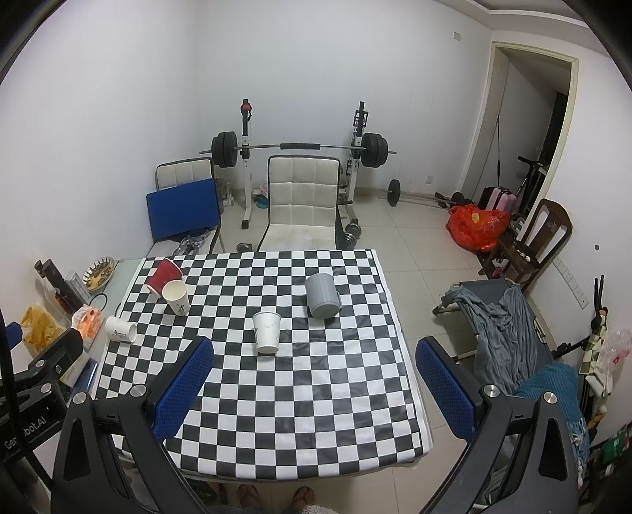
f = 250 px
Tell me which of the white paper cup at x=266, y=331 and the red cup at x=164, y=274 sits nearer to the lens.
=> white paper cup
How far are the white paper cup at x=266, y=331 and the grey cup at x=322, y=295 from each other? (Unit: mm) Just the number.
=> 178
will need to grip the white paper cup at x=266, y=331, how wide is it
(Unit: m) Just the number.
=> 0.07
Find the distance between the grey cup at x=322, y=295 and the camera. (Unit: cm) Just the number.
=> 66
